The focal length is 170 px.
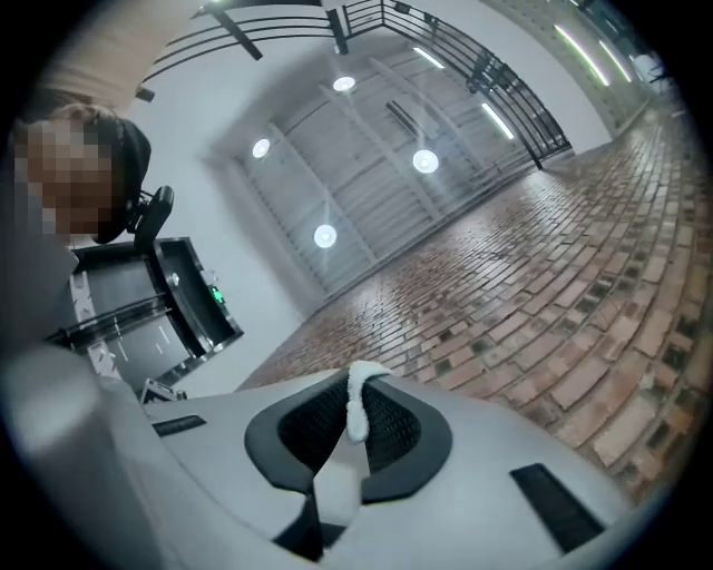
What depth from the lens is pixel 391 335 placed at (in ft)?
2.494

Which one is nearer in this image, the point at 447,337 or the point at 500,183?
the point at 447,337

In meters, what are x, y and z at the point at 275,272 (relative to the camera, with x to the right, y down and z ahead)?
(-1.991, -0.277, 3.871)

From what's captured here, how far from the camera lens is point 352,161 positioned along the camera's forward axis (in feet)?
13.048

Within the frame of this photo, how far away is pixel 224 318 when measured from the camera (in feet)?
7.024

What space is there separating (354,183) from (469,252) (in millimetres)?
4031

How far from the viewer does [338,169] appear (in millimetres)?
4079

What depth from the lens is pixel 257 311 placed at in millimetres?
2832

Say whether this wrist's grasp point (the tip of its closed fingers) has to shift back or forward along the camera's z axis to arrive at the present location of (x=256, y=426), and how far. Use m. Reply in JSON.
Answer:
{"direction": "back", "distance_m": 0.064}

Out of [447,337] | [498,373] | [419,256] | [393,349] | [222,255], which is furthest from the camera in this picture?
[222,255]

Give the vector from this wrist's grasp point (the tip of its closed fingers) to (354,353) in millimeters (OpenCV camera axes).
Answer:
(-4, 310, 724)

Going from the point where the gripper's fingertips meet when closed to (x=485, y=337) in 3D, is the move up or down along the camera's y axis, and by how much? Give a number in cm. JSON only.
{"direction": "down", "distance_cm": 9.8}

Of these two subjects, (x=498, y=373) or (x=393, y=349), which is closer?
(x=498, y=373)

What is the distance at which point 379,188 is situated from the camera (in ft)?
13.224

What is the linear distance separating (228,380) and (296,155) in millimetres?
5611

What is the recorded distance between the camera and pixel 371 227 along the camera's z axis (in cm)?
426.3

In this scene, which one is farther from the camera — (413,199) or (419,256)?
(413,199)

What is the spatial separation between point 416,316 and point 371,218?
3916mm

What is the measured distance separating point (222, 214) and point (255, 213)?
1210 millimetres

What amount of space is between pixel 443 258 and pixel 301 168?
4860mm

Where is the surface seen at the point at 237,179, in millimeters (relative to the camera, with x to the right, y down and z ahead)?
(-3787, -3302, 4168)

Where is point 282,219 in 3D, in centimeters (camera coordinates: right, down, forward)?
(-222.2, -189.8, 458.6)

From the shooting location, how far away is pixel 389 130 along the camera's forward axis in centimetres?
359.6

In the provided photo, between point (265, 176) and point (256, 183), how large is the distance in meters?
0.391

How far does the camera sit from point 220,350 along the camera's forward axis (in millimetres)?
1836

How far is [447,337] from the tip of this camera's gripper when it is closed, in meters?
0.512

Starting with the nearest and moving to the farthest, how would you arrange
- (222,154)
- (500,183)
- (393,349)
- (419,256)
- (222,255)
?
(393,349) < (419,256) < (222,255) < (500,183) < (222,154)
